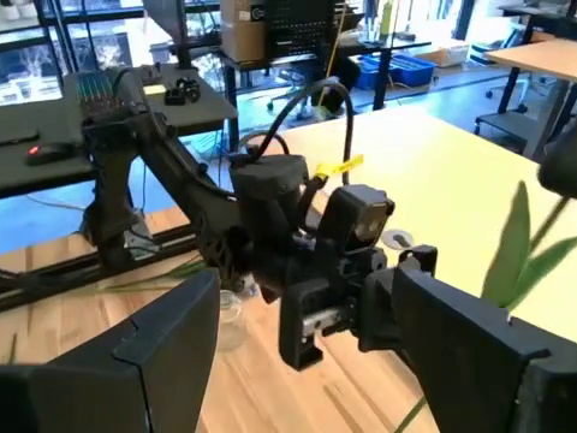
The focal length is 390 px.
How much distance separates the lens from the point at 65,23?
3061 millimetres

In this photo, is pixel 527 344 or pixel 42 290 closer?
pixel 527 344

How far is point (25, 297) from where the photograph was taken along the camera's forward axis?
72.2cm

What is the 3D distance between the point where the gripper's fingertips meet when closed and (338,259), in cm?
20.5

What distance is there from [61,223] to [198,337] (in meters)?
2.635

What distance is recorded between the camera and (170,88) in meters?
1.288

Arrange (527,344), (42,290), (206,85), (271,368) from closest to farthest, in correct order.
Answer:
(527,344), (271,368), (42,290), (206,85)

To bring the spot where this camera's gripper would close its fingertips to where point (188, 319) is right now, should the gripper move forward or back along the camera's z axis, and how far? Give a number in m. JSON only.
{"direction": "back", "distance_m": 0.033}

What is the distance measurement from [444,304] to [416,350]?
1.8cm

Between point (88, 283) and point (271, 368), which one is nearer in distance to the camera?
point (271, 368)

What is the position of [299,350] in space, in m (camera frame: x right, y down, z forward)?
(0.007, 0.088, 0.258)

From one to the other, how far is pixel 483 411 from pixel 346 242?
0.243 m

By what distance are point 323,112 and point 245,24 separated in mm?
1270

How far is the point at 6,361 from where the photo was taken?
0.624m

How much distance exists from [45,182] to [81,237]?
9.01 inches

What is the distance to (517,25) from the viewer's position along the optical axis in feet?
12.447

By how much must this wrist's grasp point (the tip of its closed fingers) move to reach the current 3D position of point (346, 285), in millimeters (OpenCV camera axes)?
(36, 32, 181)

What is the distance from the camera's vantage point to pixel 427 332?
8.8 cm

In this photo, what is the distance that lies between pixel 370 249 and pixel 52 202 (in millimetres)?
2692

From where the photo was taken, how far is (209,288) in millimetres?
91

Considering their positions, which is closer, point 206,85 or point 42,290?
point 42,290

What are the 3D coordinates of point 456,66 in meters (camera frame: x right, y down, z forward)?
(2.114, -1.891, 4.984)

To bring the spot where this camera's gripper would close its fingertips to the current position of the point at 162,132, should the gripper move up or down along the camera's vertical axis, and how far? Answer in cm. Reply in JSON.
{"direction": "up", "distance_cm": 11.9}

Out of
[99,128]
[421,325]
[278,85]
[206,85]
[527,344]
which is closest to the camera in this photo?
[527,344]

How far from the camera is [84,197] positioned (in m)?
2.524

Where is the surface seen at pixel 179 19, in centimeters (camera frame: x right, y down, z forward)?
(-27.5, -49.6, 97.4)

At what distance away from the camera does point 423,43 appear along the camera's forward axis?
306.9cm
